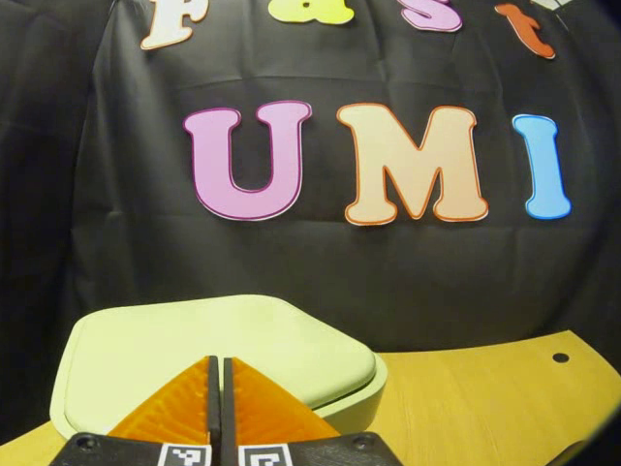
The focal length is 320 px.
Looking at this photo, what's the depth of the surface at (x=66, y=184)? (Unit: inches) 22.5 in.
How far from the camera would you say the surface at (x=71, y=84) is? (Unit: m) 0.516 m.
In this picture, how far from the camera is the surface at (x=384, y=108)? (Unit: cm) 58.3 cm.
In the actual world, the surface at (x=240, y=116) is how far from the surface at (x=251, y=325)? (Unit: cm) 53.6 cm.
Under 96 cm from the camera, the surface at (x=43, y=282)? Yes.
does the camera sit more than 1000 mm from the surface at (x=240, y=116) No.
